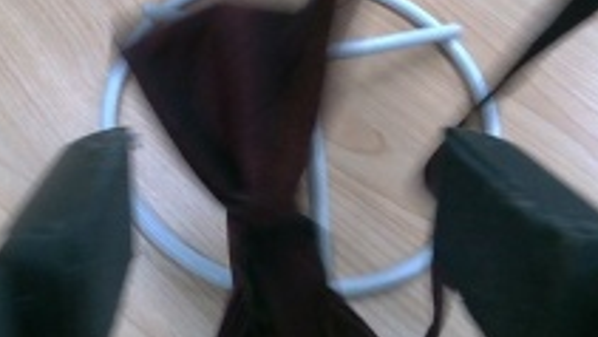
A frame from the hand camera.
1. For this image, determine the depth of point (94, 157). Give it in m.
Depth: 0.087 m.
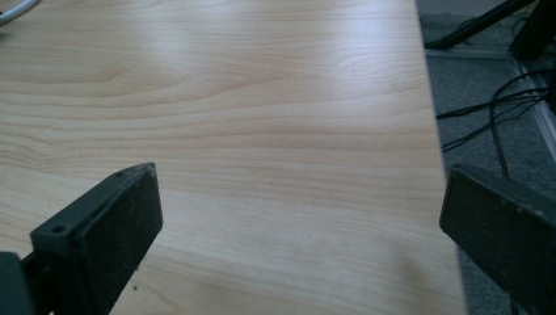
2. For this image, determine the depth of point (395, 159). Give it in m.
Depth: 0.138 m.
